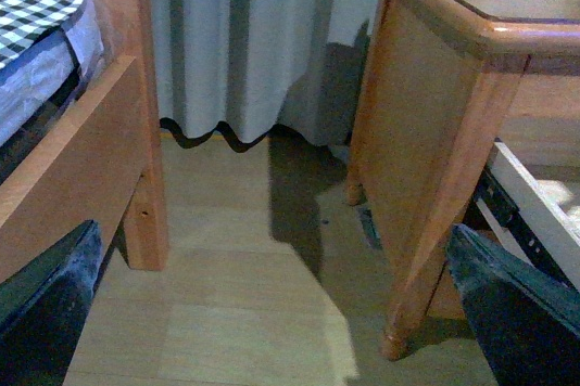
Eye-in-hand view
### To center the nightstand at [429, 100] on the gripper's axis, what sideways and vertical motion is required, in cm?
right by 21.3 cm, down by 12.7 cm

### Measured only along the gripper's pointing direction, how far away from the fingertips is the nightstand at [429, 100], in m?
0.370 m

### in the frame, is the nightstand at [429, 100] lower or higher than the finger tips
higher

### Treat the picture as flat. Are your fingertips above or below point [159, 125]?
below

